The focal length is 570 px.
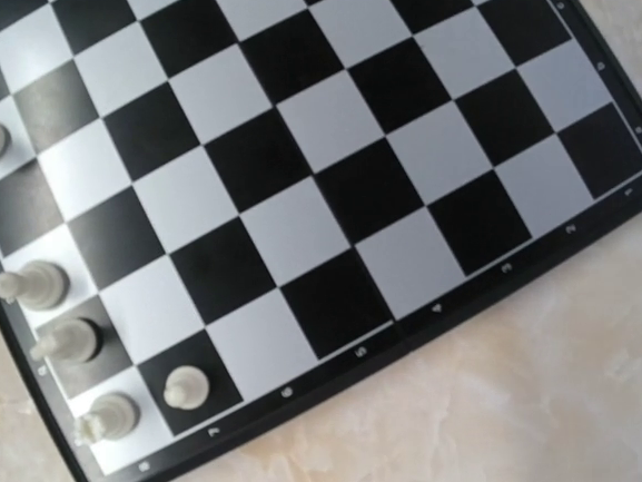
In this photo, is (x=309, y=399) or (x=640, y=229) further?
(x=640, y=229)

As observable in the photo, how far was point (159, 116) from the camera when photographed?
21.9 centimetres

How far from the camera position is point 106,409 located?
0.648ft

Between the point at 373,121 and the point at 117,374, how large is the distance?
5.51 inches

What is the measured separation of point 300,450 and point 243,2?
7.31 inches

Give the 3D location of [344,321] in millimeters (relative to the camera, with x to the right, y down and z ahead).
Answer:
(9, 30, 212)

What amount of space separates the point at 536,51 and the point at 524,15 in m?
0.02

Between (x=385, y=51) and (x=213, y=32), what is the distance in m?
0.07

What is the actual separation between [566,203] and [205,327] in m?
0.15

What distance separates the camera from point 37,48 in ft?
0.73

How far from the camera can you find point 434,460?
222 mm

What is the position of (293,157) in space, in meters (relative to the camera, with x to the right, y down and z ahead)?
(-0.011, -0.032, 0.218)

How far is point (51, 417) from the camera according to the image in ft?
0.68

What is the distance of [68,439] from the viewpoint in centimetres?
20.7

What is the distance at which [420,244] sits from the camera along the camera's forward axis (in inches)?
8.47

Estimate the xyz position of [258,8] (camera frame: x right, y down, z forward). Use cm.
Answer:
(-2.6, -9.6, 22.4)

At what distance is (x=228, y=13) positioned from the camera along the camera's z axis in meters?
0.22

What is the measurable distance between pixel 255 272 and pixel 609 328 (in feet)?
0.50

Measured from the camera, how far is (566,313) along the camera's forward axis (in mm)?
229
